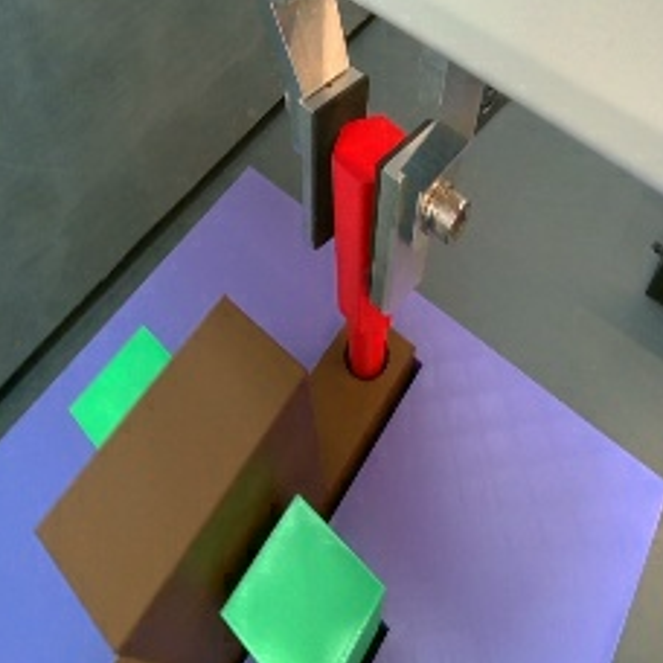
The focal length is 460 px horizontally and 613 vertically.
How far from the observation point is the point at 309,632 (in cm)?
11.0

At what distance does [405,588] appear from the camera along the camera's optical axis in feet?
0.54

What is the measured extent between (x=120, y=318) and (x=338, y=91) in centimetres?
14.7

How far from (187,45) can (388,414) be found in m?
0.25

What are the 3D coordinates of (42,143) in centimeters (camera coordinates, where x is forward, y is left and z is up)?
(27.7, 17.7, 8.6)

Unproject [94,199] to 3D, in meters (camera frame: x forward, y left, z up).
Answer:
(0.294, 0.153, 0.064)

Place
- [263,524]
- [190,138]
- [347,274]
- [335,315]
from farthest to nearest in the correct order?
[190,138]
[335,315]
[347,274]
[263,524]

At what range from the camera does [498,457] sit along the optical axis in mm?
181

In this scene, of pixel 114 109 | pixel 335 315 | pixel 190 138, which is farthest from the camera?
pixel 190 138

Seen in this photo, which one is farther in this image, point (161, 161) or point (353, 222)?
point (161, 161)

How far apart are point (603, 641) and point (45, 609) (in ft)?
0.66

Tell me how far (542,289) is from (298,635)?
23.1 cm

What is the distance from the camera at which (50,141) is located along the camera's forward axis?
280 mm

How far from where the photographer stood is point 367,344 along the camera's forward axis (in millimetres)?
176

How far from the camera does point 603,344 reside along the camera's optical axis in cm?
26.1

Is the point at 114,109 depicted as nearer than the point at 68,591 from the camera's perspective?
No

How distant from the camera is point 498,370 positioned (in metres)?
0.20

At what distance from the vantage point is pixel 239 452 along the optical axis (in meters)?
0.10

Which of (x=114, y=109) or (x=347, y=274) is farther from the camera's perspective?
(x=114, y=109)

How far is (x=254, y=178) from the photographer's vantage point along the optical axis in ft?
0.85

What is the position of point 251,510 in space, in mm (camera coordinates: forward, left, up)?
(115, 20, -34)

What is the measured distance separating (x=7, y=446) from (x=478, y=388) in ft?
0.68

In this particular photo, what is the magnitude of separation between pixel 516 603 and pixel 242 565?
0.10 m
